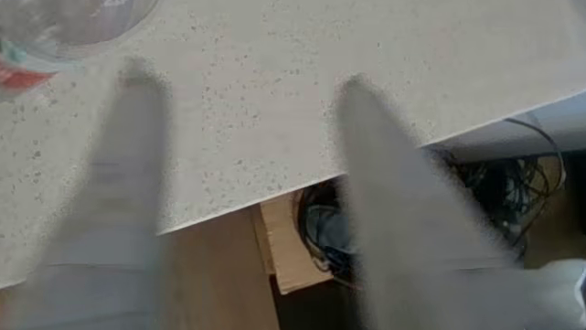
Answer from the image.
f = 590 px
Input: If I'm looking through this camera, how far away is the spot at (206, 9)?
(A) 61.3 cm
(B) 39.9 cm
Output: (B) 39.9 cm
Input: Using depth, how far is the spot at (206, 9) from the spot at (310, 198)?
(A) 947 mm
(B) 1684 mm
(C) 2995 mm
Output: (A) 947 mm
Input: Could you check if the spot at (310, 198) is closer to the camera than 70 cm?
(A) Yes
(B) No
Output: (B) No
